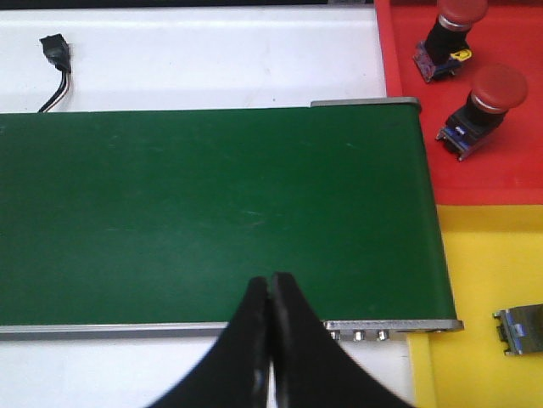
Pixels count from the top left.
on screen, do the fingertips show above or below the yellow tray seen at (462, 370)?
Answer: above
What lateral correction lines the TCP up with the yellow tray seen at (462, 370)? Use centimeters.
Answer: 13.0 cm to the right
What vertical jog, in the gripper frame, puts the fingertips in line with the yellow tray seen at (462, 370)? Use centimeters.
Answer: 14.5 cm down
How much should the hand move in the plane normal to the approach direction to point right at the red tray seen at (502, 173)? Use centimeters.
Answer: 19.1 cm to the right / 3.7 cm down
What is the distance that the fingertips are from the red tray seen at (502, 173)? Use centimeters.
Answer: 31.0 cm
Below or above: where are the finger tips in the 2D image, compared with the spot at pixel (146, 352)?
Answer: above
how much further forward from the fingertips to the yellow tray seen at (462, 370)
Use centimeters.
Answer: 13.4 cm
